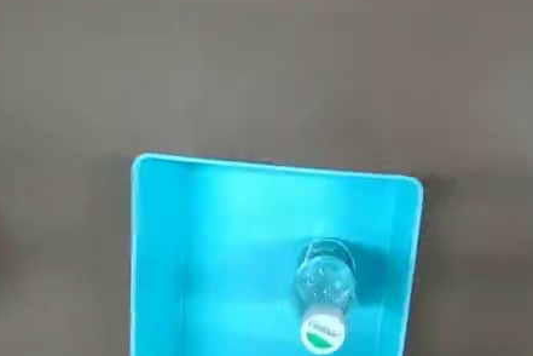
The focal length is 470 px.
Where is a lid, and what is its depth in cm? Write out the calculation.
Position in the image: (324, 331)
Edge pixels: (323, 306), (323, 354)
Apparent size = 354 - 306 = 48 px
Actual size ≈ 3.2 cm
Distance = focal length × actual size / apparent size = 470 × 3.2 / 48 = 31.3 cm
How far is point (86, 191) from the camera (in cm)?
48.2
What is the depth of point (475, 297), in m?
0.50
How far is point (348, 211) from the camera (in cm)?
48.2
